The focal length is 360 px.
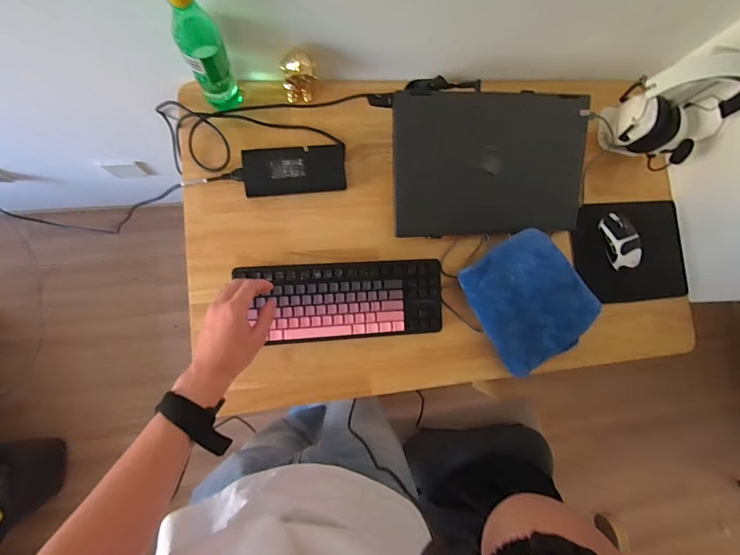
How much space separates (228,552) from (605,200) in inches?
32.87

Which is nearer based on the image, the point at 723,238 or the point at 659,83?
the point at 659,83

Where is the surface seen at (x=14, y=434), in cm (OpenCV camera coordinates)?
(-107.8, 47.5, 110.1)

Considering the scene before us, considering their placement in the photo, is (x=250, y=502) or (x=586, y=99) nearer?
(x=250, y=502)

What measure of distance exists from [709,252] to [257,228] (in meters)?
0.88

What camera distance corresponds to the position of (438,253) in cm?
69.0

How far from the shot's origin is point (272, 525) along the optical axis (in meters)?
0.33

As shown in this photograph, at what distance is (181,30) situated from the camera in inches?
19.24

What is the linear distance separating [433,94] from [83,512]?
0.70 metres

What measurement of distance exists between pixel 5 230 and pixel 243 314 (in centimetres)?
126.4

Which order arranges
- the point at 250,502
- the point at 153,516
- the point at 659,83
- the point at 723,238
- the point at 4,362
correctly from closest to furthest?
the point at 153,516, the point at 250,502, the point at 659,83, the point at 723,238, the point at 4,362

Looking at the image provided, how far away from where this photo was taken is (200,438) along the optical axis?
14.98 inches

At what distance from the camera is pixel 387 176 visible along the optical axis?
68.3 centimetres

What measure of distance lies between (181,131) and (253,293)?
383mm

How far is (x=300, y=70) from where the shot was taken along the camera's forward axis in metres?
0.60

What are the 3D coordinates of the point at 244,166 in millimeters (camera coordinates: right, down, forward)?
(-221, -195, 639)

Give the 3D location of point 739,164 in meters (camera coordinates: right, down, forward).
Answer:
(0.660, -0.201, 0.649)

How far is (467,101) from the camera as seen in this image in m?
0.64

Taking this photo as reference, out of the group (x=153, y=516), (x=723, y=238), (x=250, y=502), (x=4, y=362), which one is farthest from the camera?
(x=4, y=362)

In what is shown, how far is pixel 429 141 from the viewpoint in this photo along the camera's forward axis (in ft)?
2.15

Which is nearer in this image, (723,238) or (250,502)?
(250,502)

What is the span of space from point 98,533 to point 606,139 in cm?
98.8

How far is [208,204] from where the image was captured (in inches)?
25.10
